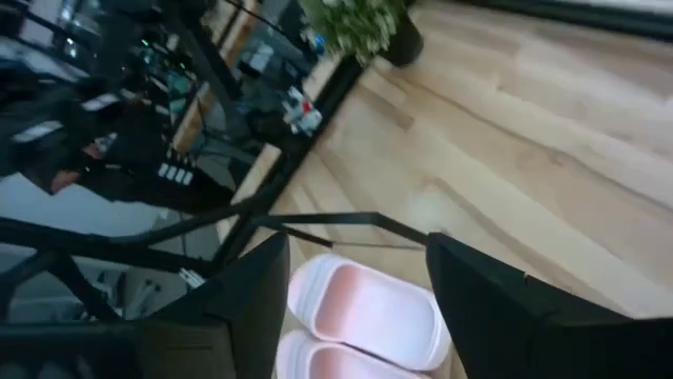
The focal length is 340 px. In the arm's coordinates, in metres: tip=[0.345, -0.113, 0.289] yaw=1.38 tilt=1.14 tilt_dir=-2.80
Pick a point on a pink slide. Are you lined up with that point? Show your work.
Pink slide: at (368, 311)
Where the gripper would land if lowered vertically: (613, 335)
Error right in the image ≈ -0.219 m
Error up in the image ≈ 0.042 m
Image right, in the arm's axes = (cos(yaw), sin(yaw)) = (cos(1.38), sin(1.38)) = (0.190, 0.982)
Image up, in the arm's axes = (-sin(yaw), cos(yaw)) = (-0.982, 0.190)
Move = error right × image right + error up × image up = -0.219 × (0.190, 0.982) + 0.042 × (-0.982, 0.190) = (-0.083, -0.207) m
Goal = tip + move = (0.345, -0.113) + (-0.083, -0.207) = (0.262, -0.320) m
Length of the move = √((-0.083)² + (-0.207)²) = 0.223 m
Lined up (within 0.02 m)? 0.223 ≥ 0.02, so no
